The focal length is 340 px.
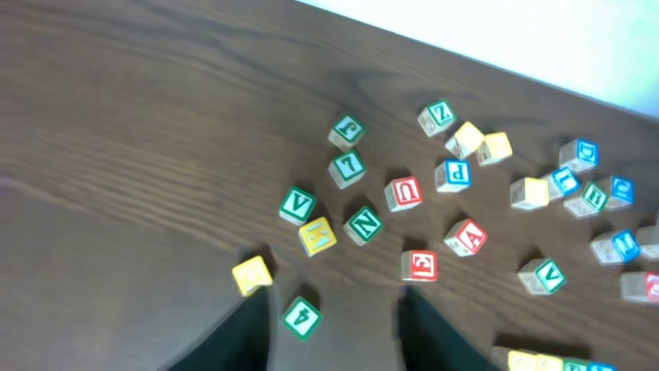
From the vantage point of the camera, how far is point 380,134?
16.75 inches

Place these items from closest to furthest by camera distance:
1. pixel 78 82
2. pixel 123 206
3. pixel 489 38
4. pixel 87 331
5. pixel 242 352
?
pixel 242 352
pixel 87 331
pixel 123 206
pixel 78 82
pixel 489 38

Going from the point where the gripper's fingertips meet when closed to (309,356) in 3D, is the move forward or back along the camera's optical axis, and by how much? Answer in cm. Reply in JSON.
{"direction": "forward", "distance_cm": 24.3}

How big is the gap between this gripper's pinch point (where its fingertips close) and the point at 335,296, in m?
0.277

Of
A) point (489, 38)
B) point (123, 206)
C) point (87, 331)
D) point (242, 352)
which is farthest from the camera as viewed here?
point (489, 38)

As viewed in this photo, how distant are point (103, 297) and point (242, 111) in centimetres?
24.4

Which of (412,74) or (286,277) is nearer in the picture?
(286,277)

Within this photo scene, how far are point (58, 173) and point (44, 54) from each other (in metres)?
0.153

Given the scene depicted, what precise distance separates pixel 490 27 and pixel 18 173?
0.580 meters

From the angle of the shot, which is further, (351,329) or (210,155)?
(210,155)

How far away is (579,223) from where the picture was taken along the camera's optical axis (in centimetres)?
43.2

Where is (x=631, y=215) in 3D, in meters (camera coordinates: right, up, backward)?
(0.405, -0.040, -0.448)

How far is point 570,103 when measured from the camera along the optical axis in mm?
490

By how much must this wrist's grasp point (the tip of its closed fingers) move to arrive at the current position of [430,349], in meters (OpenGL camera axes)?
(0.020, 0.003, 0.032)

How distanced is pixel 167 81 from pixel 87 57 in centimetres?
9.8

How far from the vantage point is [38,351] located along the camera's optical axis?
30.4cm

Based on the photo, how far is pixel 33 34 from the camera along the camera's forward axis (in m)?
0.394

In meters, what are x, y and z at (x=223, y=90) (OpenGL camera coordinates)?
(-0.133, 0.118, -0.410)

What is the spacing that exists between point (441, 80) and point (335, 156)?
194mm

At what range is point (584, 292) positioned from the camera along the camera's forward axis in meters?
0.405

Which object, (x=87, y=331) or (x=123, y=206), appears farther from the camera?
(x=123, y=206)

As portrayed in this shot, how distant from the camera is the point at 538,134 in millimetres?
463

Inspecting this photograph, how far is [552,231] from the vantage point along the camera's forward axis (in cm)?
42.2

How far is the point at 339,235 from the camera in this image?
0.379 metres

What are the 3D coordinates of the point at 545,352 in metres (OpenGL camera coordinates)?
(0.242, -0.189, -0.376)

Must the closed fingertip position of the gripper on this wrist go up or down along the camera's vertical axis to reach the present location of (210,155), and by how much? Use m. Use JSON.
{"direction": "up", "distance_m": 0.069}

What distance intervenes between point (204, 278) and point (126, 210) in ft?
0.364
